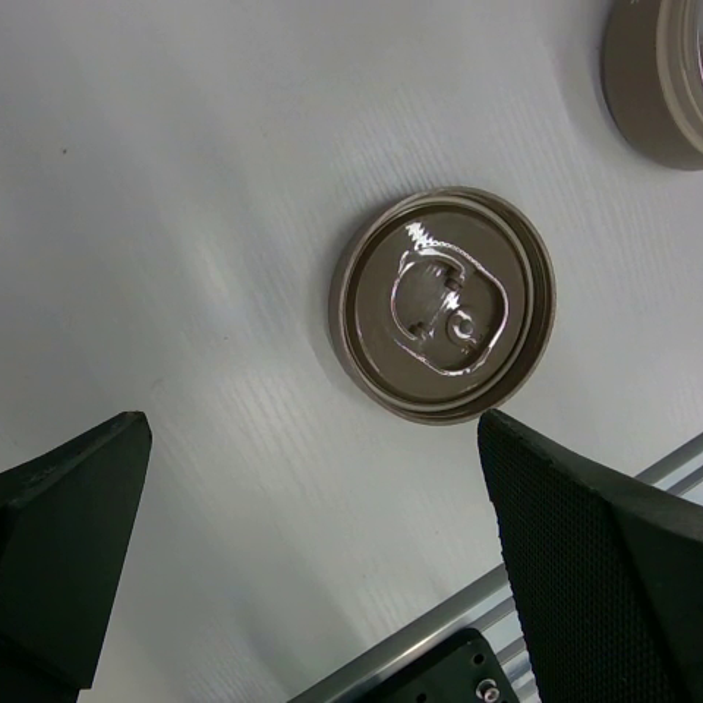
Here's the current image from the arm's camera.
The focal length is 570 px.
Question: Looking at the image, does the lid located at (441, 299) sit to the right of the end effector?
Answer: yes

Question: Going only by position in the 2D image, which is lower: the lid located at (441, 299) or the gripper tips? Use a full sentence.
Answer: The gripper tips are lower in the 2D image.

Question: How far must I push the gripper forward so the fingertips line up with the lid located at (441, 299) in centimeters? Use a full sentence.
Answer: The lid located at (441, 299) lies ahead of the gripper tips, along the gripper axis, by 12.6 cm.

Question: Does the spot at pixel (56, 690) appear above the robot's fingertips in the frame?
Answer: No.

